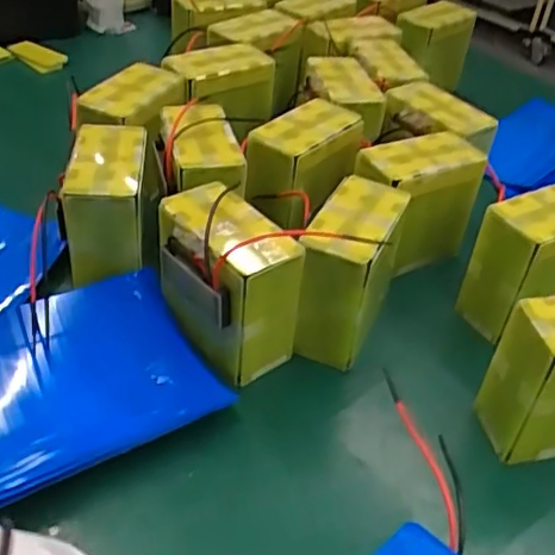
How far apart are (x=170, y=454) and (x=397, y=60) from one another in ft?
2.227

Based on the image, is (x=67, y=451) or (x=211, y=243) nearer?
(x=67, y=451)

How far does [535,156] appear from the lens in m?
1.020

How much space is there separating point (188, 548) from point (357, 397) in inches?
8.28

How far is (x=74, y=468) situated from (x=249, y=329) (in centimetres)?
18.8

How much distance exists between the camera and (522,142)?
1.058 meters

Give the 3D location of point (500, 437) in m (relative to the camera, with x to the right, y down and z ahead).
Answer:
(0.207, 0.148, 0.625)

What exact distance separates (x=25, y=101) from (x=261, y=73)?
429 mm

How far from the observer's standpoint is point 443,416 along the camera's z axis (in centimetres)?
68.0

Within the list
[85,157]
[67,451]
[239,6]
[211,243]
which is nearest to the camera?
[67,451]

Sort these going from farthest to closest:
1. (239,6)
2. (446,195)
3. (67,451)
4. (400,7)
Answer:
(400,7) → (239,6) → (446,195) → (67,451)

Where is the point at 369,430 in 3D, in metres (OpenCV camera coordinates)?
(0.089, 0.147, 0.651)

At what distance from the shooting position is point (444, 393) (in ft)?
2.252

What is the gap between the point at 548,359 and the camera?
0.547 m

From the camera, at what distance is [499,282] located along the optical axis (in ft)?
2.353

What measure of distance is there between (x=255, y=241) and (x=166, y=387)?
15.1 centimetres

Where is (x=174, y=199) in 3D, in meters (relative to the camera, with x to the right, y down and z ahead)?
(-0.101, -0.077, 0.672)

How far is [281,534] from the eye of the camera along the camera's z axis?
62.7 cm

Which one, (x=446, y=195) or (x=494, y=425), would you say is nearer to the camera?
(x=494, y=425)

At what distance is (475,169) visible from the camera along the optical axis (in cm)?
79.3

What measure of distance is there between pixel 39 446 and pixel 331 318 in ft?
0.932

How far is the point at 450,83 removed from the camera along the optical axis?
4.231 ft

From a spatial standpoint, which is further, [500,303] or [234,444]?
[500,303]
